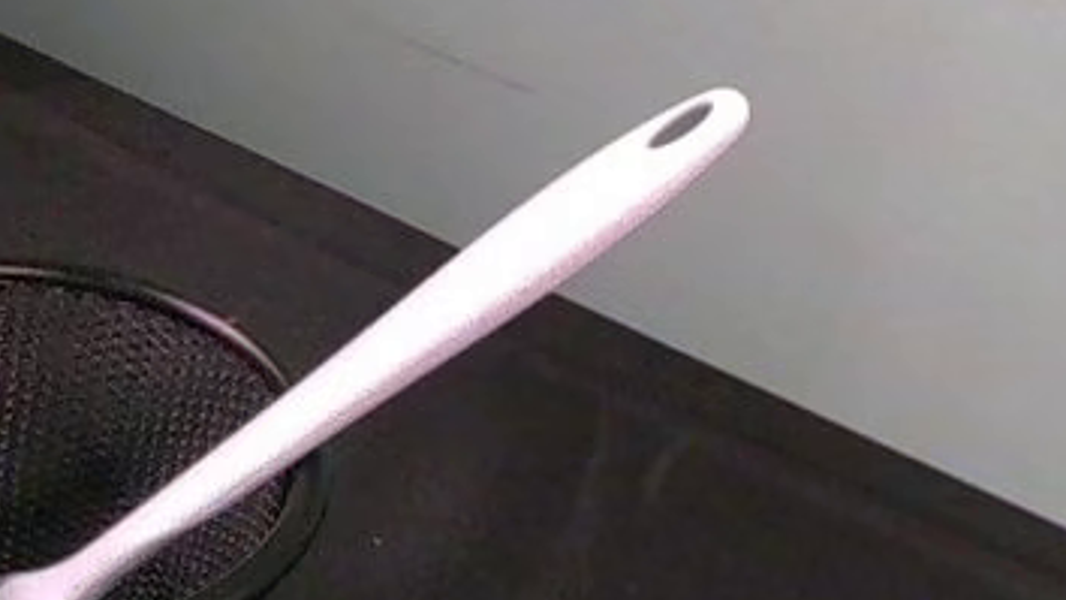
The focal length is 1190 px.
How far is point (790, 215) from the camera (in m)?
0.737
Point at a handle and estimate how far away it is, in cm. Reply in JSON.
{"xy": [636, 173], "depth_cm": 17.7}
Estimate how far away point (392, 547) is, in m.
0.325
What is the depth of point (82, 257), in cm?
37.6
